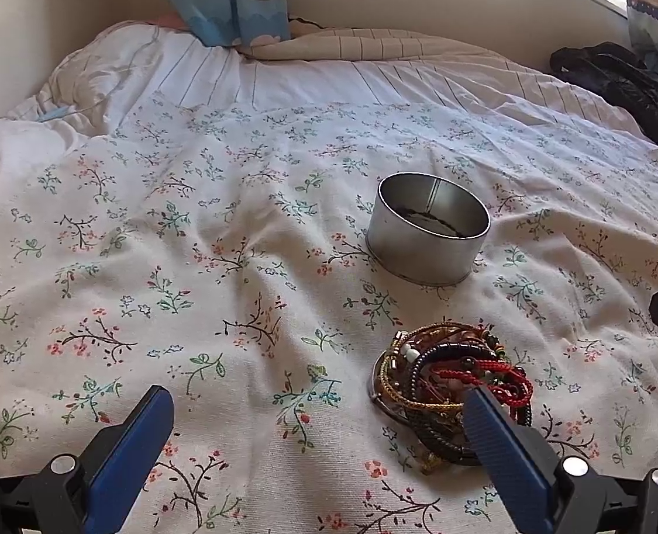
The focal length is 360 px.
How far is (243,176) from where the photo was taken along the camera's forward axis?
40.2 centimetres

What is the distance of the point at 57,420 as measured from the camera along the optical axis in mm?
134

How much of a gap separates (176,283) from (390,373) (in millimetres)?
189

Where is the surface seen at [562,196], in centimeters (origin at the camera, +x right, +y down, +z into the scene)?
(28.1, -8.9, 36.4)

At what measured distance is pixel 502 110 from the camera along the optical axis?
2.123 ft

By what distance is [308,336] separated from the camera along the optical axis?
21.4 cm

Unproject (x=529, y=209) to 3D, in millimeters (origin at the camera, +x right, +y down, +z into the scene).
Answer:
(217, -65, 345)

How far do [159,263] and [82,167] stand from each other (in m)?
0.186

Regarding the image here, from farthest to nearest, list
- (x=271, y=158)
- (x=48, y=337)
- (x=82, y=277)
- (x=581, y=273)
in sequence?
(x=271, y=158) > (x=581, y=273) > (x=82, y=277) > (x=48, y=337)

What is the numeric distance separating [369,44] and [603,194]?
71.1cm

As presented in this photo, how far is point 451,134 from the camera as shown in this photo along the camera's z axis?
1.700 ft

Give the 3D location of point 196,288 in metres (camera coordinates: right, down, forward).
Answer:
(-0.107, 0.017, 0.279)

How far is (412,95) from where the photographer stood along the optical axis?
65.7cm

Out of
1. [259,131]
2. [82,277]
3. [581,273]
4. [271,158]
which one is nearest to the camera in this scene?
[82,277]

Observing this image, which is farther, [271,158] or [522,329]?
[271,158]

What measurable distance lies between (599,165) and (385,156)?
41.4cm

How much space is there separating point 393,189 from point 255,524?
0.921 feet

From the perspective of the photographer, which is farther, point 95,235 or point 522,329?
point 95,235

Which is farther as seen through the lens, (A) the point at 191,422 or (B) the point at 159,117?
(B) the point at 159,117

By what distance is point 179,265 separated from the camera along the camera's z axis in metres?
0.296

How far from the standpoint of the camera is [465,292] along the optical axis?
10.95 inches

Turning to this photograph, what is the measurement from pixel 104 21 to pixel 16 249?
1.008 metres

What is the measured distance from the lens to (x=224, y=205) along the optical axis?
0.360 m
